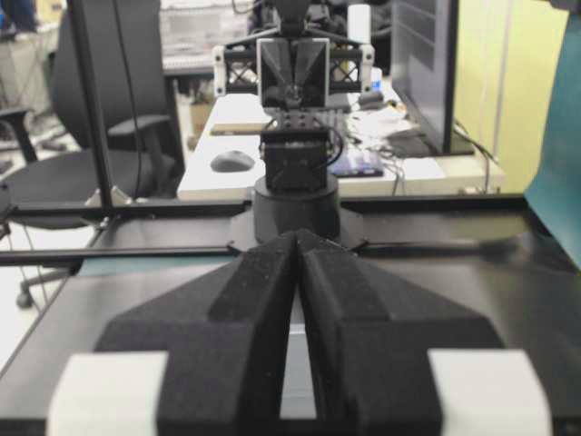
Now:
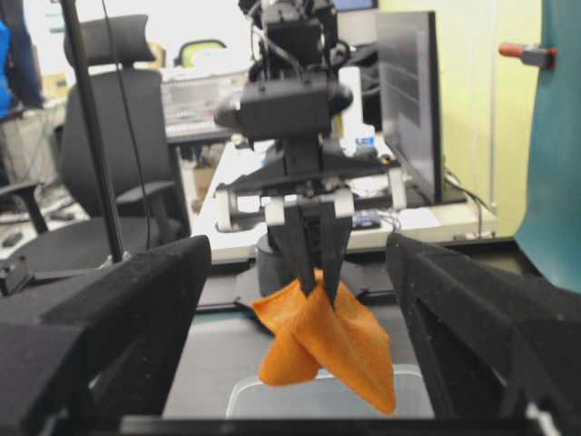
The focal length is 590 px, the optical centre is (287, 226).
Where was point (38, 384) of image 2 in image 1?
on the gripper
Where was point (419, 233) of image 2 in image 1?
[423, 185]
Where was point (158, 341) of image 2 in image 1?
on the gripper
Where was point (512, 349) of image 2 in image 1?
on the gripper
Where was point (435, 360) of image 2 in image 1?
on the gripper
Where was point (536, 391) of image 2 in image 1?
on the gripper
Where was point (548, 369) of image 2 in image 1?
on the gripper
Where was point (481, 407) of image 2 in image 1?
on the gripper
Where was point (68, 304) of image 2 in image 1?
on the gripper
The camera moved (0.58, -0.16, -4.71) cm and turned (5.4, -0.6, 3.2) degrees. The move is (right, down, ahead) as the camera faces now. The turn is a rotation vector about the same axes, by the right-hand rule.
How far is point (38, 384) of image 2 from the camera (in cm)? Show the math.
Match in image 1: it moves with the camera, so can't triangulate
Depth by eye: about 7.9 cm
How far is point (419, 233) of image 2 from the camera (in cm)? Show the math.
Match in image 1: (423, 185)
Lens distortion: small
With the camera's turn undone = (423, 185) rotated by (-5.4, 0.6, -3.2) degrees = (428, 233)
Parallax in x = 428 - 419 = 9 px, too small to triangulate
Depth by eye: about 115.6 cm
